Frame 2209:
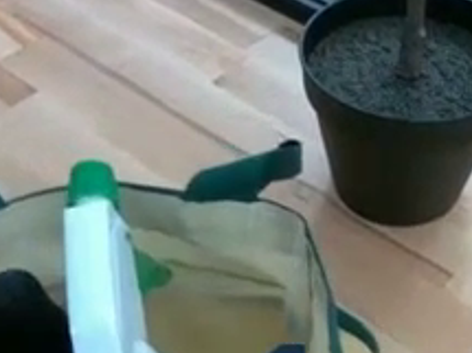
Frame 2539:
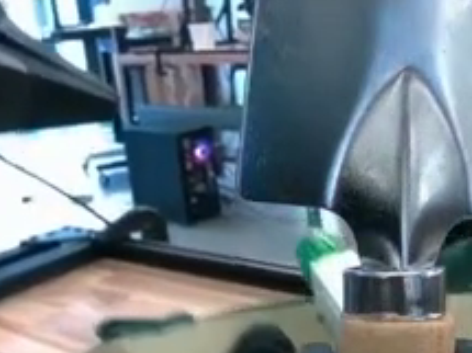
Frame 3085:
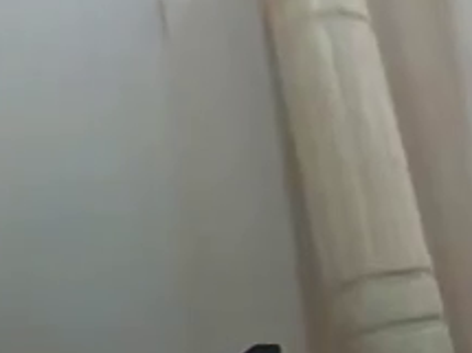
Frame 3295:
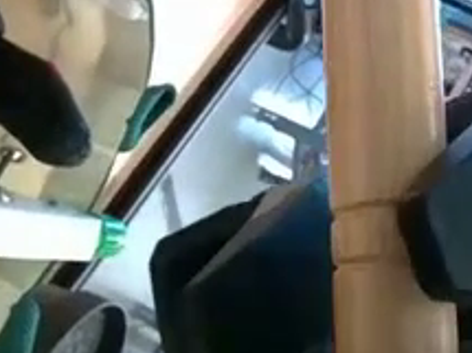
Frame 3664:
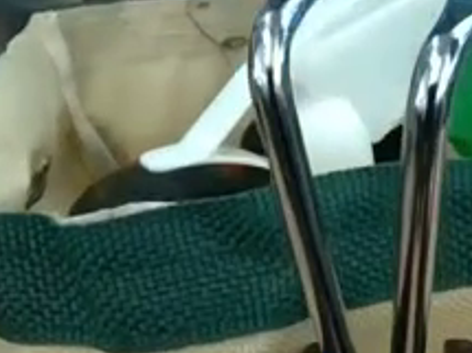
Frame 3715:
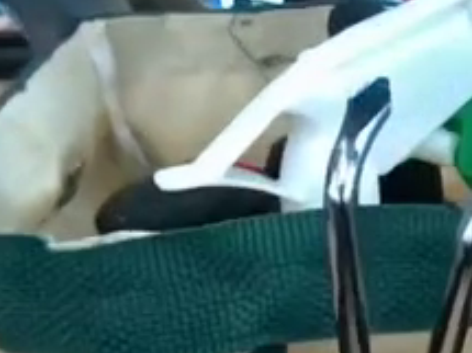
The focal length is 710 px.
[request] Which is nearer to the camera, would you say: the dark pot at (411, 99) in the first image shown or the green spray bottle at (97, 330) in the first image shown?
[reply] the green spray bottle
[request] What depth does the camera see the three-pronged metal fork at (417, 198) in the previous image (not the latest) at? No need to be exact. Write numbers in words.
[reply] three inches
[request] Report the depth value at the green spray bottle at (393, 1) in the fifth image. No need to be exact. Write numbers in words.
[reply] six inches
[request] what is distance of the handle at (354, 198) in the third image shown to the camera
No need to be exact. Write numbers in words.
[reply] five inches
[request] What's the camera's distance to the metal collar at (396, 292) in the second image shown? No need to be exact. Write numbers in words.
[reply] four inches
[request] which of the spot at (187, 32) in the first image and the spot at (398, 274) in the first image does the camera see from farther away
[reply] the spot at (187, 32) in the first image
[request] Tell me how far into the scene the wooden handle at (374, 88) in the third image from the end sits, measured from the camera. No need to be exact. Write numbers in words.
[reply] four inches
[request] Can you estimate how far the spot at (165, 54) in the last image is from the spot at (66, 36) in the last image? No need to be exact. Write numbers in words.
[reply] one inch
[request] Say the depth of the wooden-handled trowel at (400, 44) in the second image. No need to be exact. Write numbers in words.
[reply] four inches
